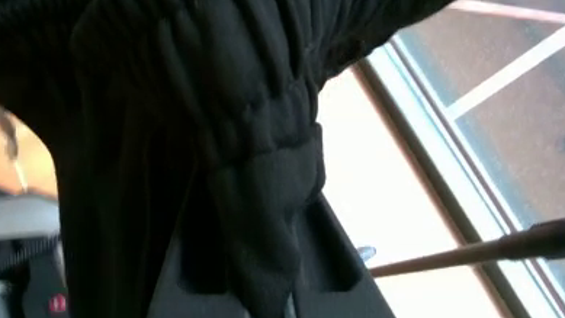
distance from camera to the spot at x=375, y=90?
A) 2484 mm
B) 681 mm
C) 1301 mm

C)

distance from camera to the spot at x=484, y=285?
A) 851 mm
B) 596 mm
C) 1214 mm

C)

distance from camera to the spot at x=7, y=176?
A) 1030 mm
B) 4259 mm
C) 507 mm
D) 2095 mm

A)

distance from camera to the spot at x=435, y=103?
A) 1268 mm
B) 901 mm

A)

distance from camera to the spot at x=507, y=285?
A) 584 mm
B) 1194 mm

B)

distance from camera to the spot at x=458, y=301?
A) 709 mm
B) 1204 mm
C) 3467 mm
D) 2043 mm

B)

